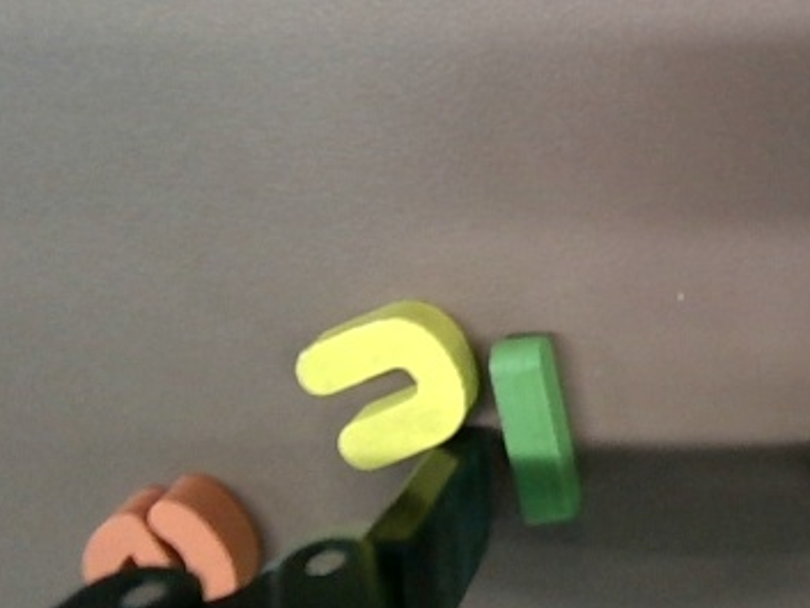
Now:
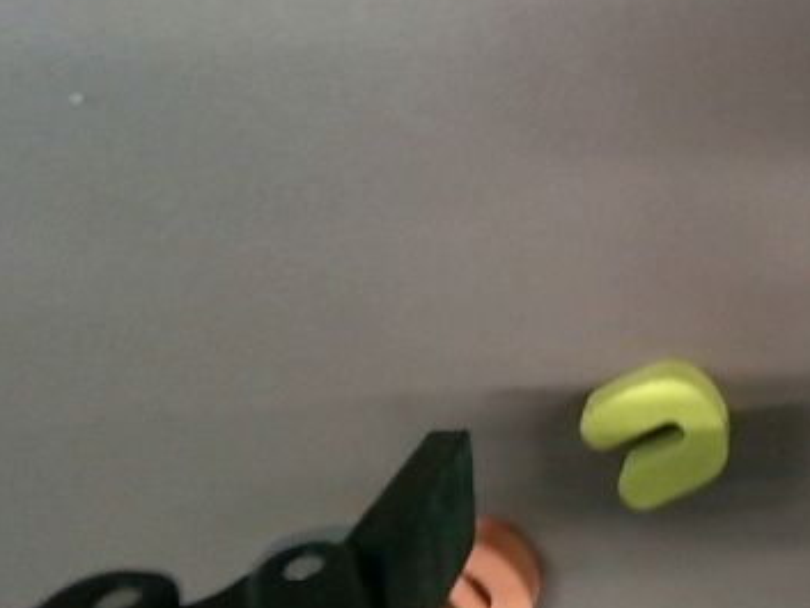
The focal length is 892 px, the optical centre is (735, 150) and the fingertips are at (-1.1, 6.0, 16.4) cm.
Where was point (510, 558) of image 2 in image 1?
[208, 519]
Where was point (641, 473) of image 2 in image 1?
[365, 429]
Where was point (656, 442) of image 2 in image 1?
[390, 396]
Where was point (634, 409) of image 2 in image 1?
[358, 352]
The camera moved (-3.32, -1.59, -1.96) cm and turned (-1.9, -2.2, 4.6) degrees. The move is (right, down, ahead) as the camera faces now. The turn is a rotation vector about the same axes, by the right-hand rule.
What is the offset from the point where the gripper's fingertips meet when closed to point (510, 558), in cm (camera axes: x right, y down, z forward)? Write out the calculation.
Match in image 1: (208, 519)
Lens distortion: small
Without the rotation = (208, 519) rotated by (1.9, 2.2, -4.6) degrees = (289, 516)
Disparity in x = 289 - 510 = -221 px
Pixels from centre = 289 - 735 = -446 px
Depth = (focal length * move right - pixels from centre * move ahead) / disparity = (892 * (-3.32) - (-446) * (-1.96)) / (-221) = (-2961.44 - 874.16) / (-221) = -3835.6 / (-221) = 17.4 cm
Right of the camera = (x - centre x) * depth / focal length = (510 - 735) * 17.4 / 892 = -4.4 cm
Down from the camera = (y - centre y) * depth / focal length = (558 - 150) * 17.4 / 892 = 8.0 cm
Offset = (right, down, depth) - fingertips = (-4.4, 8.0, 17.4) - (-1.1, 6.0, 16.4) = (-3.3, 2.0, 1.0) cm
Between the fingers? no
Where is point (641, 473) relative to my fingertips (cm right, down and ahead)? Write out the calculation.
Match in image 1: (365, 429)
Lens distortion: small
Without the rotation = (365, 429) rotated by (1.9, 2.2, -4.6) degrees = (430, 420)
Disparity in x = 430 - 641 = -211 px
Pixels from centre = 430 - 735 = -305 px
Depth = (focal length * move right - pixels from centre * move ahead) / disparity = (892 * (-3.32) - (-305) * (-1.96)) / (-211) = (-2961.44 - 597.8) / (-211) = -3559.24 / (-211) = 16.9 cm
Right of the camera = (x - centre x) * depth / focal length = (641 - 735) * 16.9 / 892 = -1.8 cm
Down from the camera = (y - centre y) * depth / focal length = (473 - 150) * 16.9 / 892 = 6.1 cm
Offset = (right, down, depth) - fingertips = (-1.8, 6.1, 16.9) - (-1.1, 6.0, 16.4) = (-0.7, 0.1, 0.5) cm
Between the fingers? maybe
